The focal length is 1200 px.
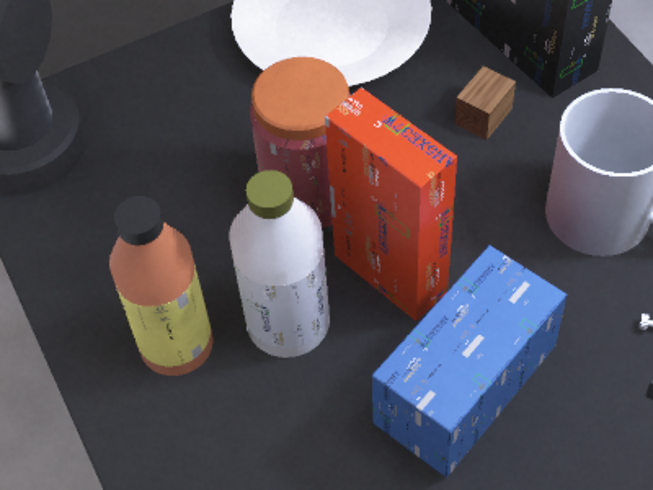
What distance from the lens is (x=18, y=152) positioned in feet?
3.192

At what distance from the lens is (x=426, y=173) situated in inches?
30.36

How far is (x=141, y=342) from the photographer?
2.833ft

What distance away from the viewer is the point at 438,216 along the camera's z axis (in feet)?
2.678

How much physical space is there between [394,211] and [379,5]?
335 millimetres

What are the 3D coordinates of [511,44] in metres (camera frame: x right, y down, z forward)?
(0.160, -0.173, 1.034)

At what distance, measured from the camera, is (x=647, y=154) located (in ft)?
3.028

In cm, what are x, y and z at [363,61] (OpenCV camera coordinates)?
(3.2, -16.1, 105.0)

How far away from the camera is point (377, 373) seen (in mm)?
802

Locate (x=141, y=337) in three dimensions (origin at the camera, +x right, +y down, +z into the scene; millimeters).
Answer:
(-132, 66, 855)

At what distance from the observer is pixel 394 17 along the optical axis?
107.6 centimetres

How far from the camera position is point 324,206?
92.9 cm

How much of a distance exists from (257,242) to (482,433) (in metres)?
0.216

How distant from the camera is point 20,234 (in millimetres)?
971
